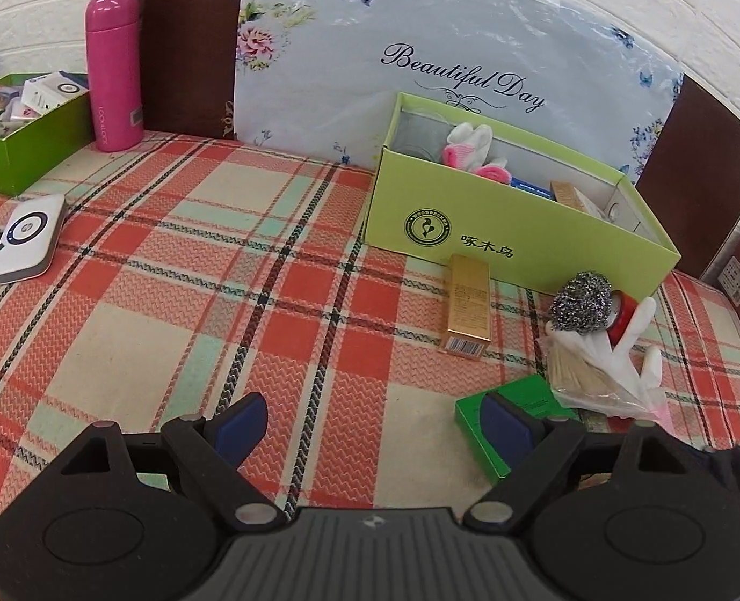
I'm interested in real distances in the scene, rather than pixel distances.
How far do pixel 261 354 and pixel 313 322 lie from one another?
42 millimetres

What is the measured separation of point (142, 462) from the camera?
84mm

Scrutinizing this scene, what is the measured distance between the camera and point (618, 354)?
0.28 metres

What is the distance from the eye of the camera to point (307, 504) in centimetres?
18.1

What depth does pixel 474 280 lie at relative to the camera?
0.28 metres

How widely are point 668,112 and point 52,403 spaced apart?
608 mm

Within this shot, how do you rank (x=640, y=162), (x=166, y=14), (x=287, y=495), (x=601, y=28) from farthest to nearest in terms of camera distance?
(x=640, y=162)
(x=166, y=14)
(x=601, y=28)
(x=287, y=495)

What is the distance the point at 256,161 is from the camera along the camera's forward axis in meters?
0.39

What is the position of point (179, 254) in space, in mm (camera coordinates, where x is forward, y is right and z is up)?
(274, -143, 34)

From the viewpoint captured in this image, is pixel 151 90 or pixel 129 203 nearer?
pixel 129 203

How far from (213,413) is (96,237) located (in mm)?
187

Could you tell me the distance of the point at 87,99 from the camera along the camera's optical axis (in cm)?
33.1

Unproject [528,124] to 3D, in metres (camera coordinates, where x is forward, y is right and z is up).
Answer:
(0.369, 0.167, 0.187)

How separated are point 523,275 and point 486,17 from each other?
251 mm

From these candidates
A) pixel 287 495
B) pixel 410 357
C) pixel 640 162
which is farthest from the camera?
pixel 640 162

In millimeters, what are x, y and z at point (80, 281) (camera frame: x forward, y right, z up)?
(234, -209, 13)

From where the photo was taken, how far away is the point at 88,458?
0.07m

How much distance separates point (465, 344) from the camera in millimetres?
255

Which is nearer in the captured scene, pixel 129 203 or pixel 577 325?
pixel 577 325

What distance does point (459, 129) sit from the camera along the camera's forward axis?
0.36m

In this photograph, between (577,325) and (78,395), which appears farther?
(577,325)

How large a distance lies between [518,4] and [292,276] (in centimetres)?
33.1

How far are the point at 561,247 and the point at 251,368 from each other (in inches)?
9.64
